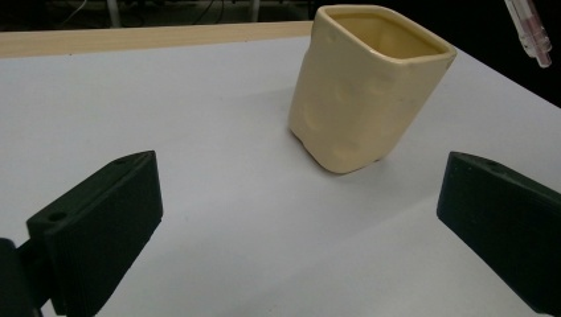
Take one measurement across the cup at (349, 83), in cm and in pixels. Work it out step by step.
Physical size ≈ 9.9 cm
Opposite edges: (304, 56), (412, 121)
Size in pixels = √((412 - 304)² + (121 - 56)²) = 126 px
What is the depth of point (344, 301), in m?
0.176
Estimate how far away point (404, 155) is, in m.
0.282
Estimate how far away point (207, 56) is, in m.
0.341
